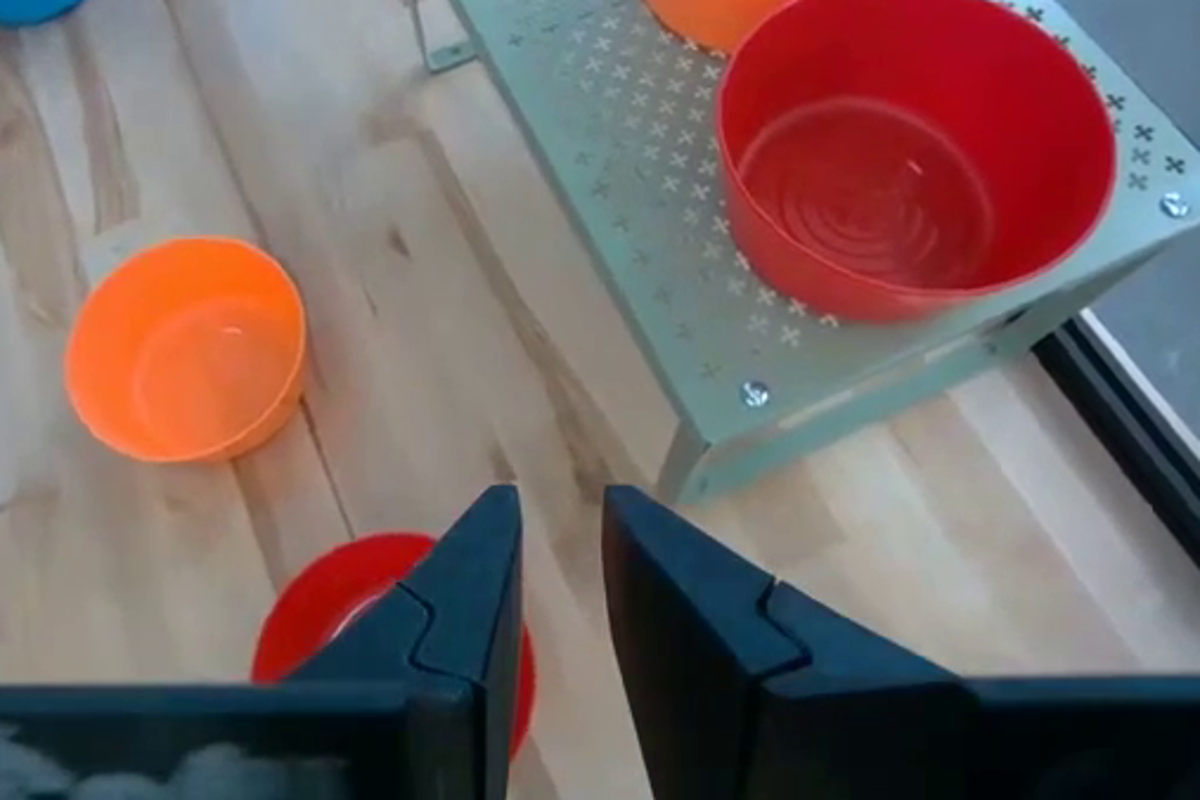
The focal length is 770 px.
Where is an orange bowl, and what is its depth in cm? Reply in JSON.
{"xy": [185, 349], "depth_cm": 42.2}
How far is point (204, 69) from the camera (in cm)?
49.8
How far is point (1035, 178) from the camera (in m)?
0.255
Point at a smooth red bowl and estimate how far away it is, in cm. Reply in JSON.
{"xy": [917, 131], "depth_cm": 28.6}
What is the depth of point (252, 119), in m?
0.482
